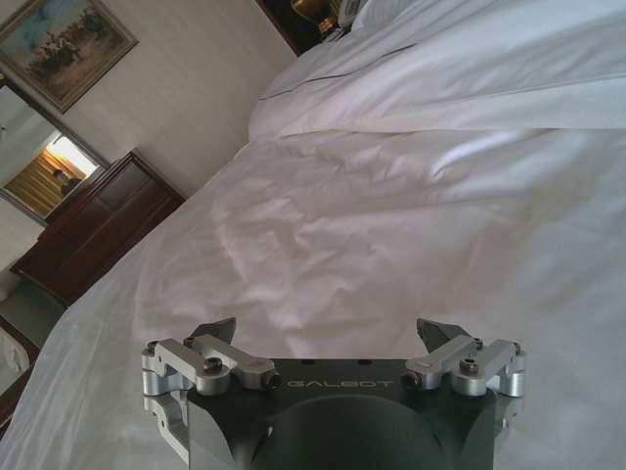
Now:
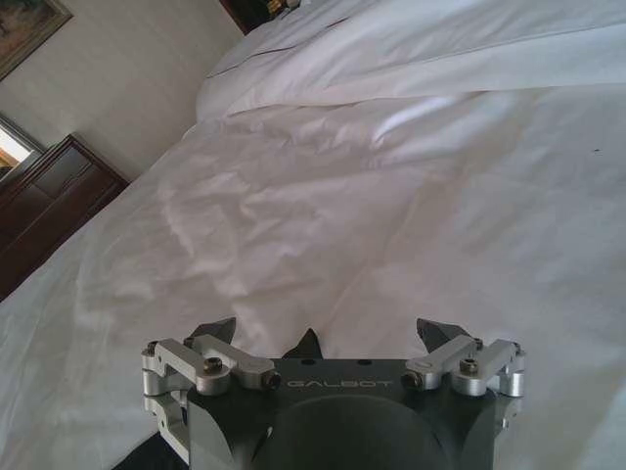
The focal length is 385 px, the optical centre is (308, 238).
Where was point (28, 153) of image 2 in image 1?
[95, 168]
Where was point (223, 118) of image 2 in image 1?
[275, 140]
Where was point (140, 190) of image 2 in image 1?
[195, 208]
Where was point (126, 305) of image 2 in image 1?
[182, 327]
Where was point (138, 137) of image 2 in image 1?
[192, 153]
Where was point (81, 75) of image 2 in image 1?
[143, 96]
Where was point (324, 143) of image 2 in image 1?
[379, 173]
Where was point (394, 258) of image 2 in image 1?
[458, 307]
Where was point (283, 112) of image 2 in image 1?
[336, 137]
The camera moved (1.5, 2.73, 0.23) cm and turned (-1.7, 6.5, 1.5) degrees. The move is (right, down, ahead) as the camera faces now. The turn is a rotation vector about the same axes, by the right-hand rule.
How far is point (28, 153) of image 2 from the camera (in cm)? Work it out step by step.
Same point in image 1: (95, 168)
Lens distortion: small
With the camera's turn undone = (95, 168) rotated by (1.7, -6.5, -1.5) degrees = (30, 157)
Parallax in y = 157 - 153 = 4 px, too small to triangulate
Depth by eye ≈ 278.6 cm
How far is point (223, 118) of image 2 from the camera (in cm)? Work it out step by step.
Same point in image 1: (275, 140)
Lens distortion: small
With the camera's turn undone = (275, 140) rotated by (1.7, -6.5, -1.5) degrees = (227, 127)
Parallax in y = 127 - 118 = 9 px, too small to triangulate
Depth by eye ≈ 116.2 cm
